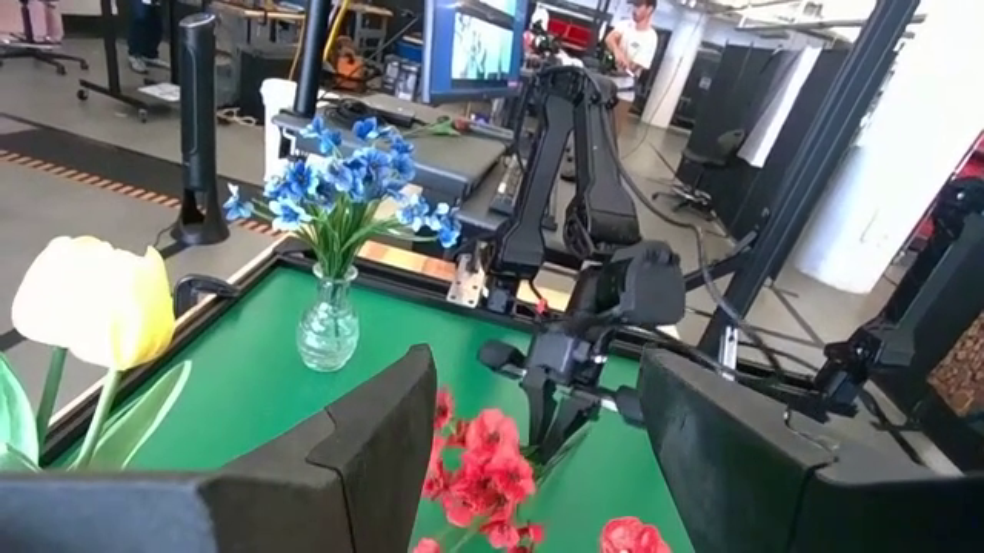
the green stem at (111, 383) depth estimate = 19.5 cm
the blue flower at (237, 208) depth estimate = 47.0 cm
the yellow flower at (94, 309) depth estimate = 18.6 cm
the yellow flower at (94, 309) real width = 6.1 cm
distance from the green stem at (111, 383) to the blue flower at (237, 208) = 31.1 cm
